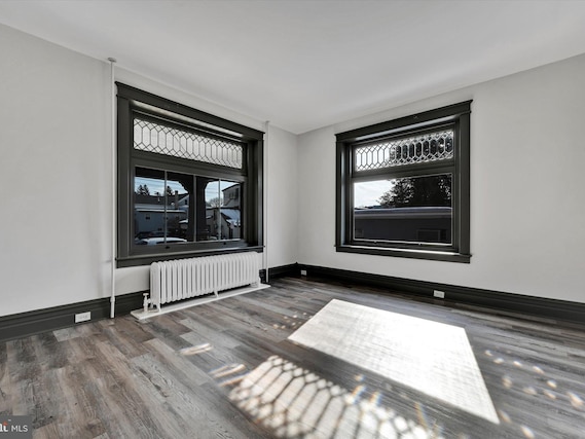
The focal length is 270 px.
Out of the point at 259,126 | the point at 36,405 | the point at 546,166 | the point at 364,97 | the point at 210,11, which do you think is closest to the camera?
the point at 36,405

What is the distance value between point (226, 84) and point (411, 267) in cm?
369

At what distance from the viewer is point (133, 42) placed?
8.71 ft

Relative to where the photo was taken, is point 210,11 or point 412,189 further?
point 412,189

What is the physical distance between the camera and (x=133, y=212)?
130 inches

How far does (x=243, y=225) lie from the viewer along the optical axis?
4675 millimetres

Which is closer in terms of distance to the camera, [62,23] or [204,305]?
[62,23]

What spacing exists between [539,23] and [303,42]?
2.11m

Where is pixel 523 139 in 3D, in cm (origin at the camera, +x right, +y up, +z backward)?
(273, 95, -318)

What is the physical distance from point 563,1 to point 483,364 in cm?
296

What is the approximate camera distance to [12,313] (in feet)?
7.96

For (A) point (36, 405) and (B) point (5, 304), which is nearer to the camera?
(A) point (36, 405)

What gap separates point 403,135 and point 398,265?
206 cm

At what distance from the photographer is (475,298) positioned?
3.47 metres

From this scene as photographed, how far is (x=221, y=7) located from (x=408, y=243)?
3.80 meters

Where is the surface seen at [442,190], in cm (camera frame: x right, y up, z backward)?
(219, 42, -393)

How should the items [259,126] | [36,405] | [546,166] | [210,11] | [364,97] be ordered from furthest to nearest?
1. [259,126]
2. [364,97]
3. [546,166]
4. [210,11]
5. [36,405]

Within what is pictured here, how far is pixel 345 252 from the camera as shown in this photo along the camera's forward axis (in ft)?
15.7

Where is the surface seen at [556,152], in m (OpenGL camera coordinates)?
(2.92, 0.74, -2.99)

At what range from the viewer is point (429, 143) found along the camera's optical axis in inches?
159

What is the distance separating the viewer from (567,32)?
2.54m

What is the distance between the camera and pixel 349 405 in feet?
5.30

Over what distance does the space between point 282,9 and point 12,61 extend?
8.30ft
